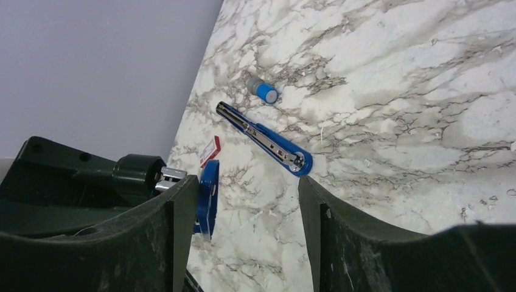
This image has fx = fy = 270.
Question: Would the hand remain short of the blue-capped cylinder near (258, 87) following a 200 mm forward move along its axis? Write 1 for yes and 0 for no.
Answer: 1

